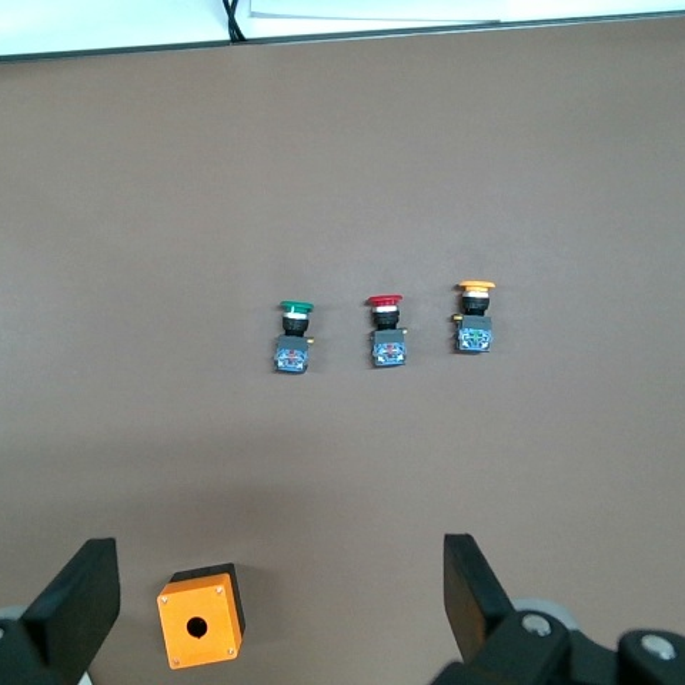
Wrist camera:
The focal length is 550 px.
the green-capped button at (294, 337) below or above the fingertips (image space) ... Above.
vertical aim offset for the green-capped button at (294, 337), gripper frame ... 1.7 cm up.
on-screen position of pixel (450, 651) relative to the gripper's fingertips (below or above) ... Below.
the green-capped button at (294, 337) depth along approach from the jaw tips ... 44.3 cm.
